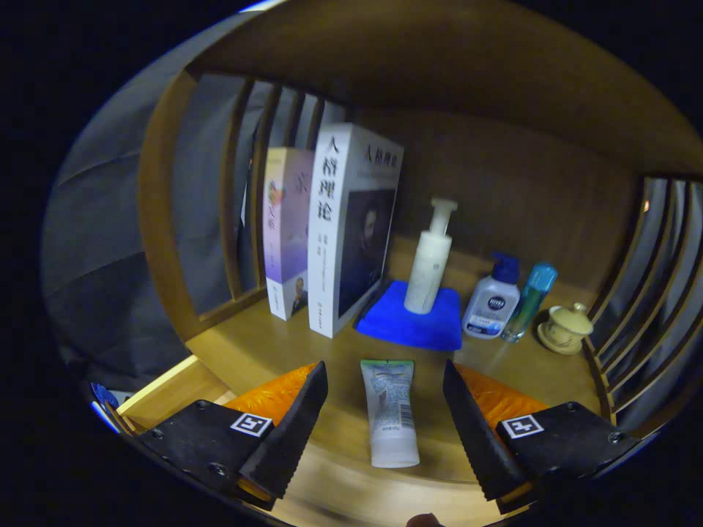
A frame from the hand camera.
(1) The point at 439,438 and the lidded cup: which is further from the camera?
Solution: lidded cup
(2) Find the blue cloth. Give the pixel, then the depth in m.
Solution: 412,321, 0.289 m
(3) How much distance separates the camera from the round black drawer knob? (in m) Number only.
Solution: no round black drawer knob in view
